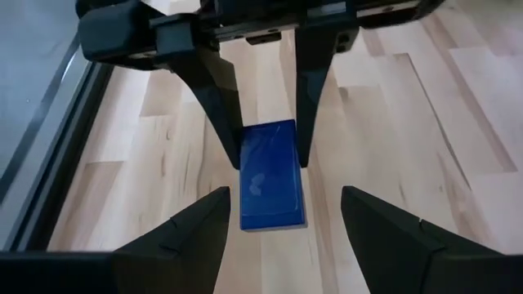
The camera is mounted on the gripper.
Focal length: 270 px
length the glossy navy blue rectangular block please
=> about 60 millimetres
How wide must the gripper open to fit around the glossy navy blue rectangular block?
=> about 33 millimetres
At what distance from the camera does the glossy navy blue rectangular block appear?
=> about 140 millimetres
